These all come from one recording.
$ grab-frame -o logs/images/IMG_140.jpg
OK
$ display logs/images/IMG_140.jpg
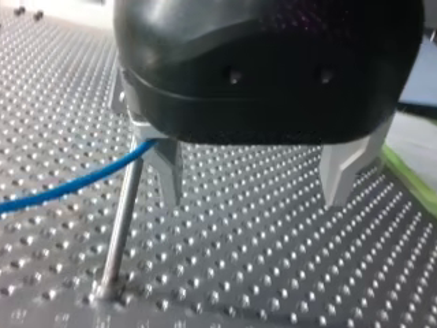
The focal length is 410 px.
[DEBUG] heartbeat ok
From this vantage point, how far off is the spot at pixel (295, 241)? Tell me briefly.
That's 326mm.
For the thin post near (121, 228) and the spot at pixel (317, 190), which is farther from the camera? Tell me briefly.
The spot at pixel (317, 190) is the more distant one.
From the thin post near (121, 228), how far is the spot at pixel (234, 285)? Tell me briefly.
Close to 90mm.
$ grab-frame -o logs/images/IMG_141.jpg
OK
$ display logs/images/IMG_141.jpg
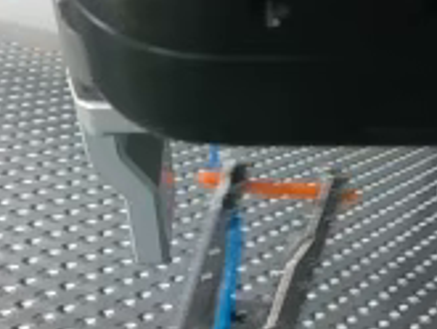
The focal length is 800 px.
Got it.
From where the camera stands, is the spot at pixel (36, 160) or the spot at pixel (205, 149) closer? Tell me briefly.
The nearer one is the spot at pixel (36, 160).
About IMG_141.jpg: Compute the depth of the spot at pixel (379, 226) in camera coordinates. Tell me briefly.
Roughly 577mm.
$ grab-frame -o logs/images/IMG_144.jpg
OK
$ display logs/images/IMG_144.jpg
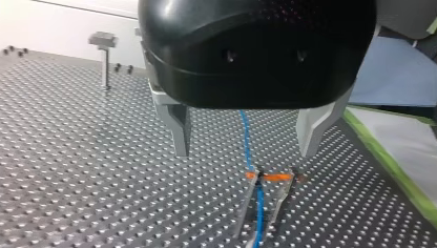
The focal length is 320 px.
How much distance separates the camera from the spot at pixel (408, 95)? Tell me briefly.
989mm from the camera.
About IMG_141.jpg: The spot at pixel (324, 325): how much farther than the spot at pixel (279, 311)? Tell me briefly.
Something like 238mm.
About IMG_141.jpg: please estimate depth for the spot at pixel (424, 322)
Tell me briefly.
Looks like 469mm.
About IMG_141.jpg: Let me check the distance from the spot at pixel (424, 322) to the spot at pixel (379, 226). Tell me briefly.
About 118mm apart.
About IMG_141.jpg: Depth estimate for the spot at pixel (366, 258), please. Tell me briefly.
Depth: 528mm.
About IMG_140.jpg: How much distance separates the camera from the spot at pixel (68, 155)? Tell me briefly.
Estimated at 345mm.
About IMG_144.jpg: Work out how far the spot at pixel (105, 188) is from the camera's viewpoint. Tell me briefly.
It's 406mm away.
